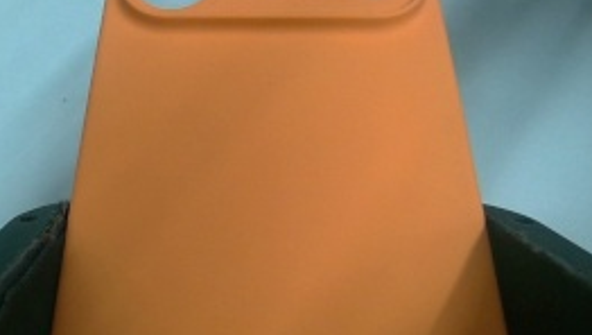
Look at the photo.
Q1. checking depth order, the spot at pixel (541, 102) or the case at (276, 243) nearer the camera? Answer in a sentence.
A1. Of the spot at pixel (541, 102) and the case at (276, 243), the camera is closer to the case at (276, 243).

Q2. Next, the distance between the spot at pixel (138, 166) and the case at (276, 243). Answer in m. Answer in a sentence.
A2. The straight-line distance between the spot at pixel (138, 166) and the case at (276, 243) is 0.025 metres.

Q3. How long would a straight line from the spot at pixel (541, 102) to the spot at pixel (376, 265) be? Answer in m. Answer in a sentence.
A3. The distance separating the spot at pixel (541, 102) and the spot at pixel (376, 265) is roughly 0.149 metres.

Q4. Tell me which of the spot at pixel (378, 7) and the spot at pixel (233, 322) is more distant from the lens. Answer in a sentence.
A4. Depth comparison of the spot at pixel (378, 7) and the spot at pixel (233, 322): the farther is the spot at pixel (378, 7).

